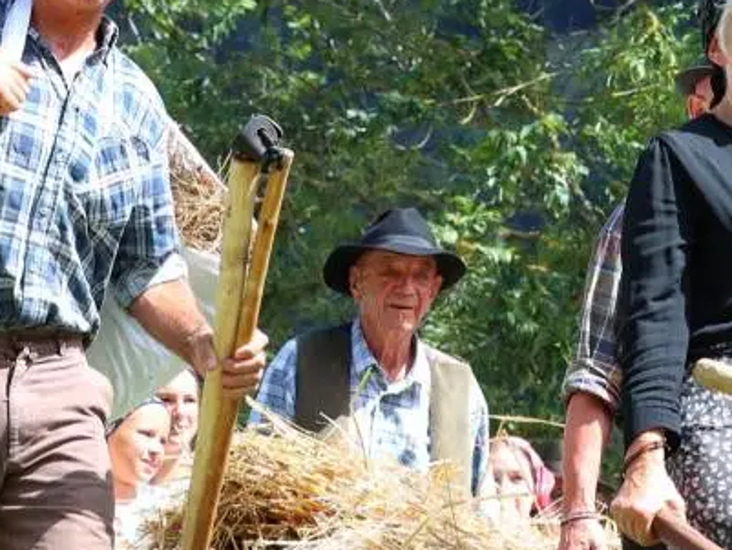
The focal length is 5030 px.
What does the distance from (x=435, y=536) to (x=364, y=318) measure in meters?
3.12

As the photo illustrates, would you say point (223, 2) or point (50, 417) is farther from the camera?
point (223, 2)

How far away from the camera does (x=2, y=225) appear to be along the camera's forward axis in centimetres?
1002

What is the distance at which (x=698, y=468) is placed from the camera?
10045 millimetres

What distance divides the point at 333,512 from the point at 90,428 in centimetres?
183

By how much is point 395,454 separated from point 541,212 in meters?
13.2

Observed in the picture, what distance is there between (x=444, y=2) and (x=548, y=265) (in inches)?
110

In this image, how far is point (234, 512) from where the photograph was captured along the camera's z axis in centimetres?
1205

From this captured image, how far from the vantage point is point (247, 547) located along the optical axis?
12.0m

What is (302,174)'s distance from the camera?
28319 mm

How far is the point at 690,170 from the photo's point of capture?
10258 mm

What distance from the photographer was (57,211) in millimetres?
10187

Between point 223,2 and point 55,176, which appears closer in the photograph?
point 55,176

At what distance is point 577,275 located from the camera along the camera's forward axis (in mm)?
26563

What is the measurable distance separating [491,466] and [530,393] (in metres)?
9.64

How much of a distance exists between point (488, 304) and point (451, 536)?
14.1 metres

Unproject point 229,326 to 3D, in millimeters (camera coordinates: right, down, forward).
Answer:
(-278, 104, 10234)

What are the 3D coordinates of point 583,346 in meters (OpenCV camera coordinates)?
(0.45, 0.15, 10.44)

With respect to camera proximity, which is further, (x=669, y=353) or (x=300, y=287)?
(x=300, y=287)

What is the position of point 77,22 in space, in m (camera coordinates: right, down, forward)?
(-0.60, -0.53, 10.55)

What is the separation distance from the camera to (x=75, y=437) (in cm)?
1015
